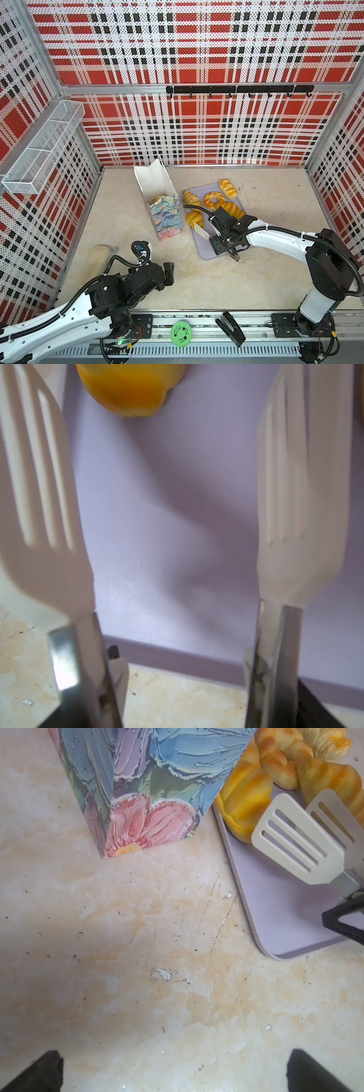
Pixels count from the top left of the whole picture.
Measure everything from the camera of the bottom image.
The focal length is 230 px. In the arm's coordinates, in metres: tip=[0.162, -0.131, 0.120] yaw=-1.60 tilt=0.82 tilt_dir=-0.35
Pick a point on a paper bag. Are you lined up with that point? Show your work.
Paper bag: pixel (149, 782)
Going straight down, the gripper lands at: (128, 1035)
Error right in the picture ≈ -0.008 m (measured parallel to the ground, though from here the point appears right of the landing spot)
Error up in the picture ≈ 0.163 m
Picture right, in the arm's axes = (cos(yaw), sin(yaw)) = (cos(-1.60), sin(-1.60)) = (-0.029, -1.000)
Picture up, in the arm's axes = (-sin(yaw), cos(yaw)) = (1.000, -0.029)
Move = error right × picture right + error up × picture up = -0.008 × (-0.029, -1.000) + 0.163 × (1.000, -0.029) = (0.163, 0.003) m
New position = tip + move = (0.162, -0.131) + (0.163, 0.003) = (0.325, -0.128) m
Length of the move = √(0.163² + 0.003²) = 0.163 m
Lined up (within 0.02 m)? 0.163 ≥ 0.02, so no
